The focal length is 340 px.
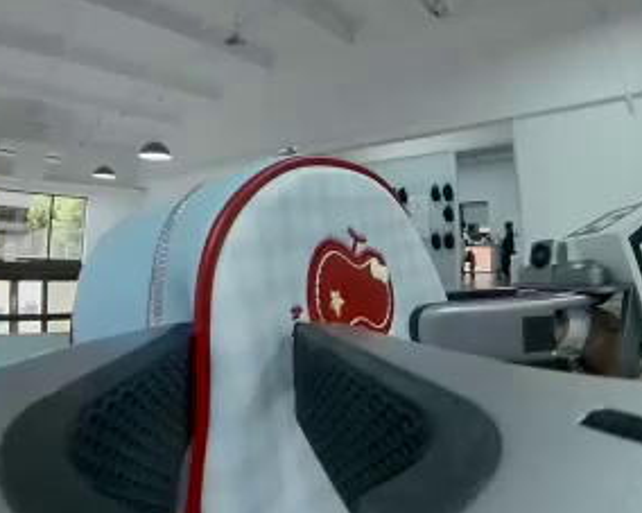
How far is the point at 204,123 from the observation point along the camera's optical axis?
6.244 m

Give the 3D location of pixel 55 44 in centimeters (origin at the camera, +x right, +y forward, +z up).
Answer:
(-393.1, 340.9, 296.5)

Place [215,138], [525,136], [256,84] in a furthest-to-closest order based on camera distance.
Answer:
[215,138], [256,84], [525,136]

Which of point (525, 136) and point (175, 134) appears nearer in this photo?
point (525, 136)

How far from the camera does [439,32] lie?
11.143ft

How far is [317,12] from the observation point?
334.0 centimetres

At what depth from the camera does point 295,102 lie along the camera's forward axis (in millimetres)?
4887

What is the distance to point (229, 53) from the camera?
4.273 metres

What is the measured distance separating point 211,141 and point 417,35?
4314mm

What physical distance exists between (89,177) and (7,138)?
2179 mm

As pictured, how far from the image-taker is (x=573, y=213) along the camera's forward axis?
10.080 feet

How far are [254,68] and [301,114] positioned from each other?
1.275 m

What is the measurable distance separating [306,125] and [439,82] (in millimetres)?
2059

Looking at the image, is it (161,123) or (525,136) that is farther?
(161,123)

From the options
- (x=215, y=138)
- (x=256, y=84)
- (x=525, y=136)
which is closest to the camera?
(x=525, y=136)

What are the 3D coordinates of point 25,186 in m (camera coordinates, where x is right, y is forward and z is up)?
(-7.077, 6.307, 1.282)

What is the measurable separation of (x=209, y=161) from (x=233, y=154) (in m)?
0.762

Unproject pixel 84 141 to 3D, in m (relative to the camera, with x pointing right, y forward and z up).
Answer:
(-5.734, 6.709, 2.553)

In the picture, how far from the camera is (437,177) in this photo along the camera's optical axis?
18.337ft

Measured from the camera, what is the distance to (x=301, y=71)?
471.3 cm

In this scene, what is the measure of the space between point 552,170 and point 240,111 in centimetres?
487.8

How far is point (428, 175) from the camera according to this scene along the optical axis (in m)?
5.681

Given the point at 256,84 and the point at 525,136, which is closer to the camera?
the point at 525,136
